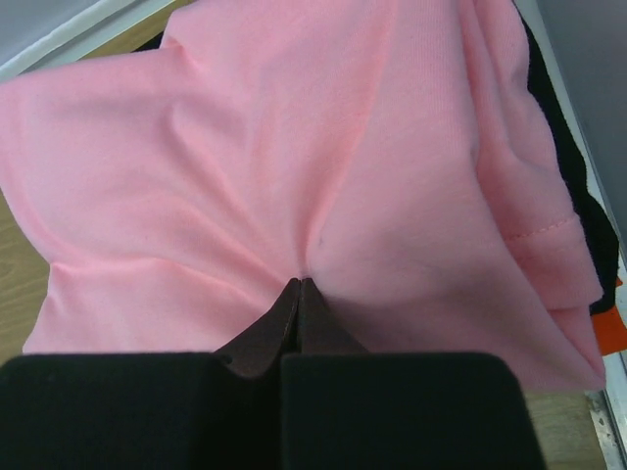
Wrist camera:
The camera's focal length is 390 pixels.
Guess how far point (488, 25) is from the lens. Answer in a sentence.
Point (488, 25) lies at roughly 128 mm from the camera.
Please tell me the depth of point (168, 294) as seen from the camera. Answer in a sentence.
Measured from the camera, point (168, 294) is 175 mm away.
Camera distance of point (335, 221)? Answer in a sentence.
In camera coordinates, point (335, 221) has a depth of 135 mm.
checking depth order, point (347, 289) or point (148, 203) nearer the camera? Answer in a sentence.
The nearer to the camera, of point (347, 289) and point (148, 203), is point (347, 289).
